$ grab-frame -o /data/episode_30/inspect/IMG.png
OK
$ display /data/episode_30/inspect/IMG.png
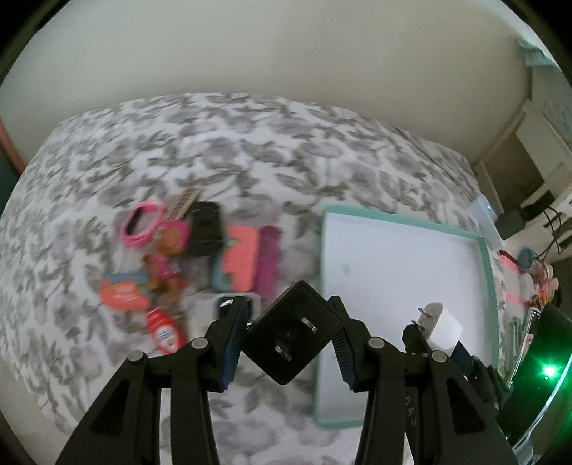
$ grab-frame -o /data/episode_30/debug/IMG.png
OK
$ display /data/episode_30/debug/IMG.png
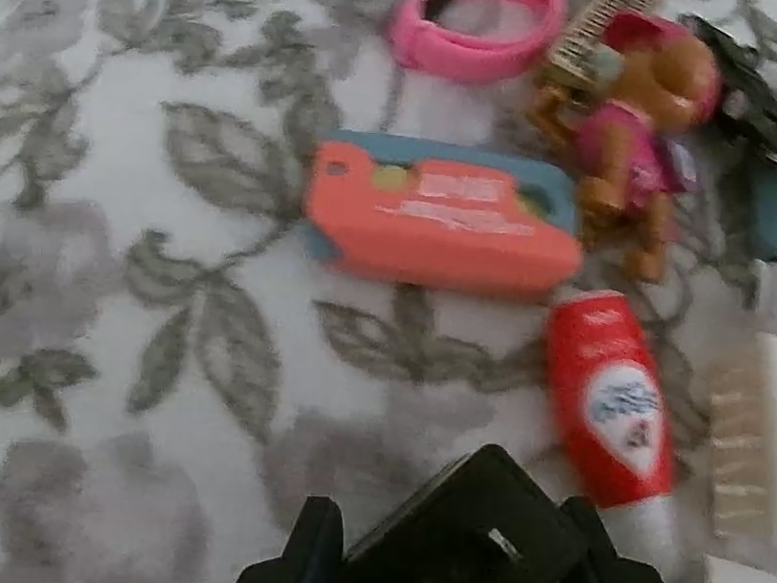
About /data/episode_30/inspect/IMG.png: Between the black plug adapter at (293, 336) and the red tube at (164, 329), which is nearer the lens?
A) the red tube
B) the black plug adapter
B
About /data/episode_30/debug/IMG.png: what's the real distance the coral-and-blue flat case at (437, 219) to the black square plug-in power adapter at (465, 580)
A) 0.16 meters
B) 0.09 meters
B
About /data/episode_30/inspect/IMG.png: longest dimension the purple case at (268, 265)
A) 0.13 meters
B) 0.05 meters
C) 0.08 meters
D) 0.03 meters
C
